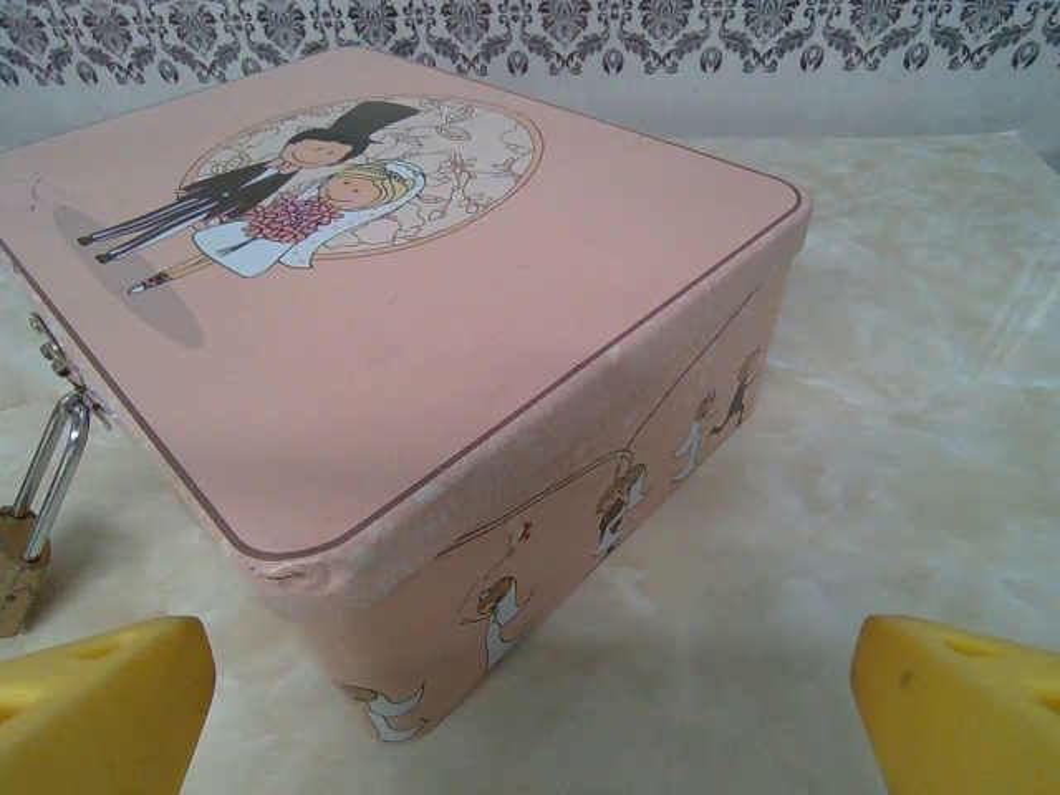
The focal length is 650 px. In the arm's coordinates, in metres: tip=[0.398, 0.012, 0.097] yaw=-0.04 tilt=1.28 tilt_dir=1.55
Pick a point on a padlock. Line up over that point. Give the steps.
Padlock: pixel (22, 555)
Where the gripper would land: below the image
Offset right in the image ~ -0.151 m
Offset up in the image ~ 0.063 m
Image right, in the arm's axes = (cos(yaw), sin(yaw)) = (cos(-0.04), sin(-0.04)) = (0.999, -0.040)
Image up, in the arm's axes = (-sin(yaw), cos(yaw)) = (0.040, 0.999)
Move = offset right * image right + offset up * image up = -0.151 * (0.999, -0.040) + 0.063 * (0.040, 0.999) = (-0.148, 0.069) m
Target = tip + move = (0.398, 0.012) + (-0.148, 0.069) = (0.250, 0.081) m
Distance to move = sqrt((-0.148)**2 + 0.069**2) = 0.163 m
Lined up already (within 0.02 m)? 0.163 >= 0.02, so no
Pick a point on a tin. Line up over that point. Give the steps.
Tin: pixel (414, 332)
Where the gripper would land: below the image
Offset right in the image ~ -0.027 m
Offset up in the image ~ 0.077 m
Image right, in the arm's axes = (cos(yaw), sin(yaw)) = (cos(-0.04), sin(-0.04)) = (0.999, -0.040)
Image up, in the arm's axes = (-sin(yaw), cos(yaw)) = (0.040, 0.999)
Move = offset right * image right + offset up * image up = -0.027 * (0.999, -0.040) + 0.077 * (0.040, 0.999) = (-0.024, 0.078) m
Target = tip + move = (0.398, 0.012) + (-0.024, 0.078) = (0.374, 0.090) m
Distance to move = sqrt((-0.024)**2 + 0.078**2) = 0.082 m
Lined up already (within 0.02 m)? 0.082 >= 0.02, so no
